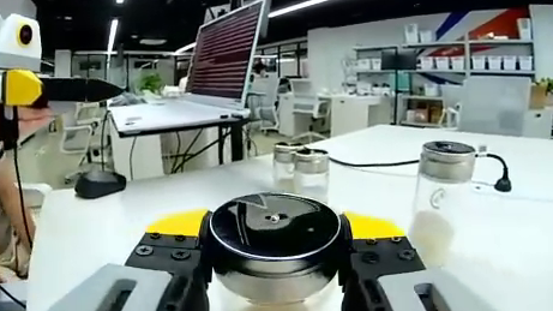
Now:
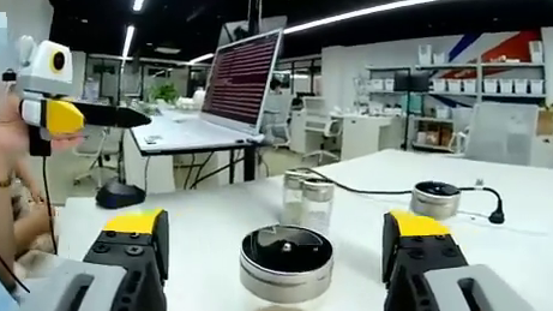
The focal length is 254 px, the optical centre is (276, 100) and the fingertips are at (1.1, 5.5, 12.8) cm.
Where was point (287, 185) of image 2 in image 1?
[277, 160]
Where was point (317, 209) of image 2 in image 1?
[311, 183]
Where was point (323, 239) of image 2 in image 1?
[324, 208]
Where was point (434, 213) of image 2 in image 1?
[449, 173]
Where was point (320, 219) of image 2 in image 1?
[316, 193]
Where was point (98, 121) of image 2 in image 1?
[67, 96]
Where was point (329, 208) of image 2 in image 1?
[325, 180]
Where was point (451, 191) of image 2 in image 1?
[464, 149]
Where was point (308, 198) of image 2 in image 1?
[302, 171]
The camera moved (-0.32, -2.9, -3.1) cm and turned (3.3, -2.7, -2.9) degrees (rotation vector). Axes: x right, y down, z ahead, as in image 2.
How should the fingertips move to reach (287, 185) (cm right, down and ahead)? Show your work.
In image 1: (277, 160)
Lens distortion: too large to triangulate
Estimated depth ~ 38.3 cm
Right of the camera ~ 1.6 cm
Down from the camera ~ 13.4 cm
From the fingertips = (right, down, depth) - fingertips = (1.6, 13.4, 38.3) - (1.1, 5.5, 12.8) = (0.5, 7.9, 25.5) cm
Between the fingers? no
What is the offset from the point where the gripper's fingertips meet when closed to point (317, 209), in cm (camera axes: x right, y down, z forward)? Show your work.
In image 1: (311, 183)
Lens distortion: small
Without the rotation = (311, 183) rotated by (-3.3, 2.7, 2.9) degrees = (319, 202)
Shift in y = 202 - 209 = -7 px, too small to triangulate
Estimated depth ~ 33.2 cm
Right of the camera ~ 5.7 cm
Down from the camera ~ 15.4 cm
From the fingertips = (right, down, depth) - fingertips = (5.7, 15.4, 33.2) - (1.1, 5.5, 12.8) = (4.6, 9.9, 20.4) cm
Between the fingers? no
